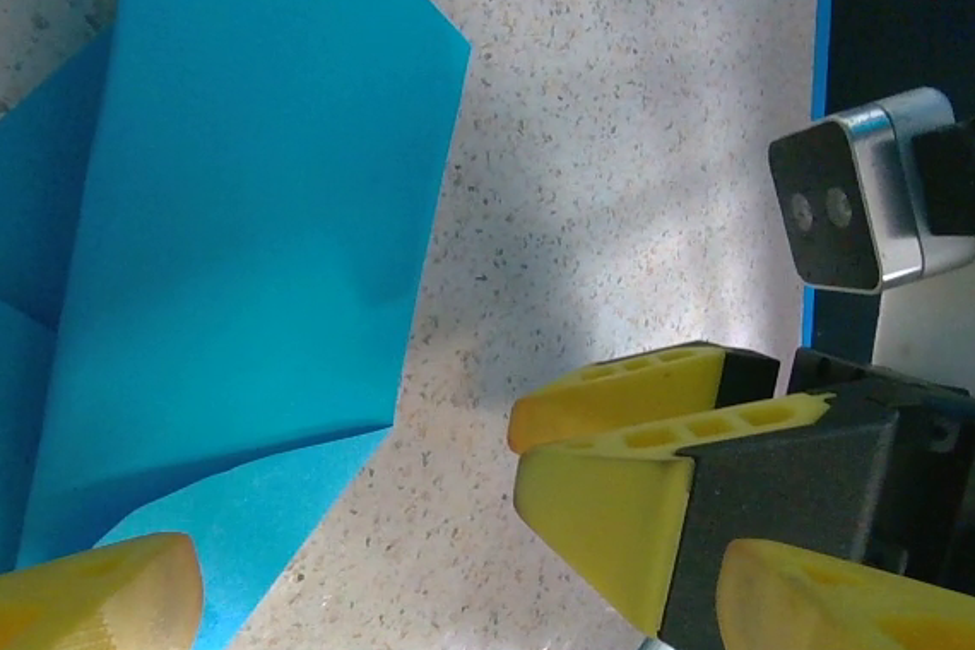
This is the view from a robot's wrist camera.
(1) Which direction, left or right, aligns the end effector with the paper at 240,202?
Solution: I'm going with left.
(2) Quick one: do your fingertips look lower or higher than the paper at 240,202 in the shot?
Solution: In the shot, the fingertips appear lower than the paper at 240,202.
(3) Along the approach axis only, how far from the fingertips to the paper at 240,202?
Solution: Approximately 5.7 cm.
